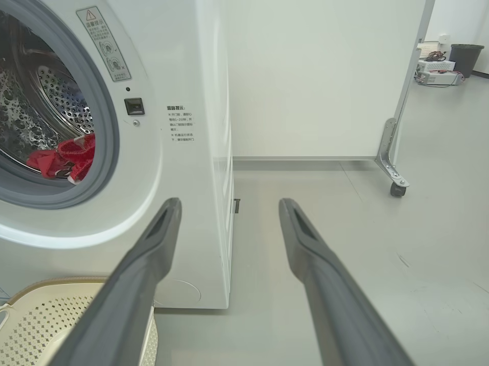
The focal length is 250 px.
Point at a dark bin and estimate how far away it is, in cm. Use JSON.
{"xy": [466, 52], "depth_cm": 206.0}
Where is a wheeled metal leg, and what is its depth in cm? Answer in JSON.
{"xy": [398, 188], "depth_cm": 79.8}
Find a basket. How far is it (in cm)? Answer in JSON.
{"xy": [45, 309], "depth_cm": 46.6}
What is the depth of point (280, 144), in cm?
91.8
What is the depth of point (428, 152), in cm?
103.5
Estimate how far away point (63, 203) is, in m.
0.387
